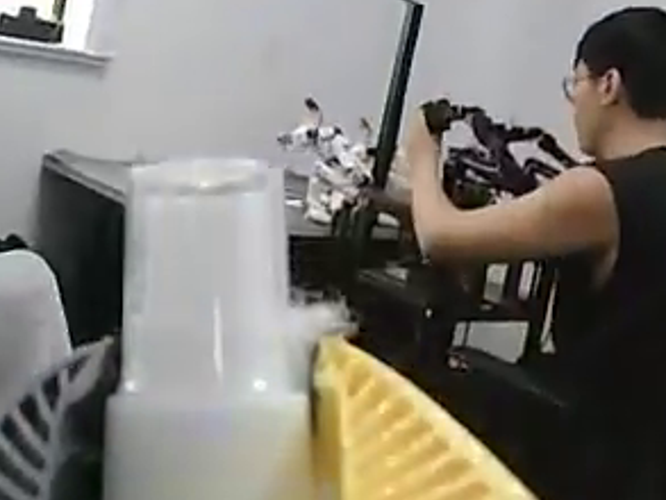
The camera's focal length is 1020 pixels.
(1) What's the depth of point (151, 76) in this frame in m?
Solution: 2.59 metres
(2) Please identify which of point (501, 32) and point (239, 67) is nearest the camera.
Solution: Point (239, 67)
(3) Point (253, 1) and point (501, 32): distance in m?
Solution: 0.93 metres
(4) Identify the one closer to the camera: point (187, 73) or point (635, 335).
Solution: Point (635, 335)
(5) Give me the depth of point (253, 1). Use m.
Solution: 2.72 metres
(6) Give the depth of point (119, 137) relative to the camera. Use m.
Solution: 2.58 metres
